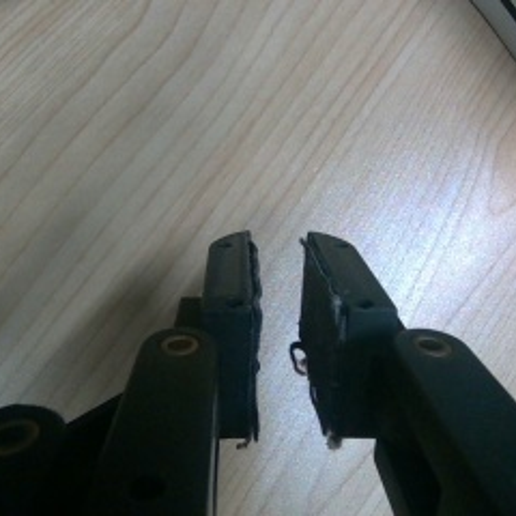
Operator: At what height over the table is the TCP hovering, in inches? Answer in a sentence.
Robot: The tool tip's height over the table is 1.0 in.
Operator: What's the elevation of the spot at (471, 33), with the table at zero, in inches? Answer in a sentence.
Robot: Measured up from the table, the spot at (471, 33) is at 0.0 in.
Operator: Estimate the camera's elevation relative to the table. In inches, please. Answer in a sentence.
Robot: The camera is 5.3 in above the table.
